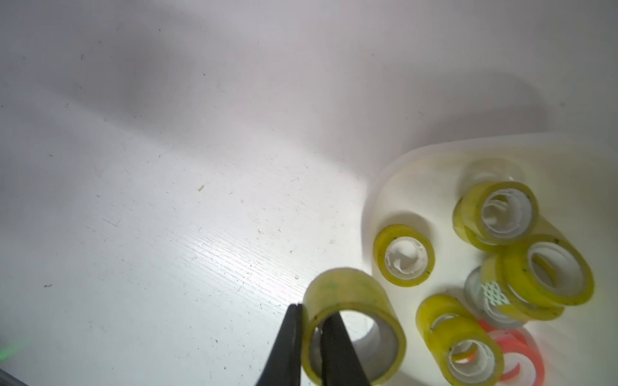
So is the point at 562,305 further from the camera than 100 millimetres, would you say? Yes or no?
yes
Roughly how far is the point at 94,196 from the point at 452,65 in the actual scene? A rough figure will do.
368 millimetres
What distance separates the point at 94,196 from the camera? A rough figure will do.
224 millimetres
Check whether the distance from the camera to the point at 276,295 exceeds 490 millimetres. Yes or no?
no
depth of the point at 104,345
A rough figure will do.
236 millimetres
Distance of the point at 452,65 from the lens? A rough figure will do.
191 millimetres
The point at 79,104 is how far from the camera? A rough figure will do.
219 millimetres
